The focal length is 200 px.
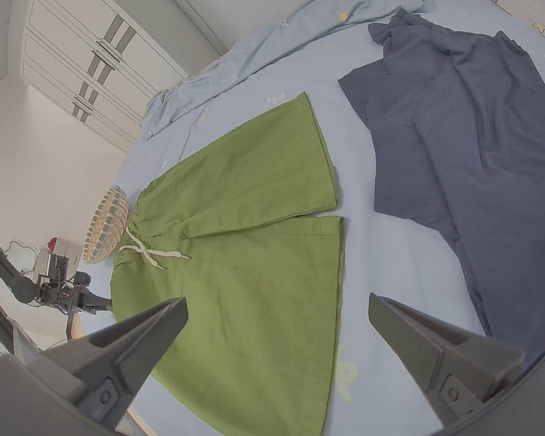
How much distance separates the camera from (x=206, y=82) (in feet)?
2.009

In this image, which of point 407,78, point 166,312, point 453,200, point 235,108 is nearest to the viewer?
point 166,312

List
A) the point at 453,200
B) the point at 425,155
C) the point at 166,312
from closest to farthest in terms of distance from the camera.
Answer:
the point at 166,312 → the point at 453,200 → the point at 425,155

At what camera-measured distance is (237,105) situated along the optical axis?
18.31 inches

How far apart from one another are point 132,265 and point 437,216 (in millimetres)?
518

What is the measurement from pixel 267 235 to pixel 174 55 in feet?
4.661

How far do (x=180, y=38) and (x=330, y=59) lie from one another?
4.363 feet

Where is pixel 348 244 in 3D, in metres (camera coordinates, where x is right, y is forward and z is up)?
(0.077, 0.193, -0.028)

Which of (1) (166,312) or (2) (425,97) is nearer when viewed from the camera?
(1) (166,312)

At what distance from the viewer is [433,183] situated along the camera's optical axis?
0.508ft

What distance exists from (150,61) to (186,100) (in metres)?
0.762

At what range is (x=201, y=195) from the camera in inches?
12.74

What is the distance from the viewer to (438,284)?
0.135 m

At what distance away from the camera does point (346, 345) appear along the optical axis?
156 millimetres

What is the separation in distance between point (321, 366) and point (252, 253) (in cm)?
14.6

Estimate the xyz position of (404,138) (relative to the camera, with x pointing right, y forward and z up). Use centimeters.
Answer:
(15.5, 19.0, 9.1)

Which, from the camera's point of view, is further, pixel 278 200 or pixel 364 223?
pixel 278 200

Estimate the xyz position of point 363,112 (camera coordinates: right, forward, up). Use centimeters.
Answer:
(13.2, 24.4, 15.0)

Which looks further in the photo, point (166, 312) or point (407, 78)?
point (407, 78)

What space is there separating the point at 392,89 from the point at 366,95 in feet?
0.136

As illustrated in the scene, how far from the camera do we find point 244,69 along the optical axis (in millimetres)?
521

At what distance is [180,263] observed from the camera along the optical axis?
0.310 m

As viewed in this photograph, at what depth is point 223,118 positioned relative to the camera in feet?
1.559
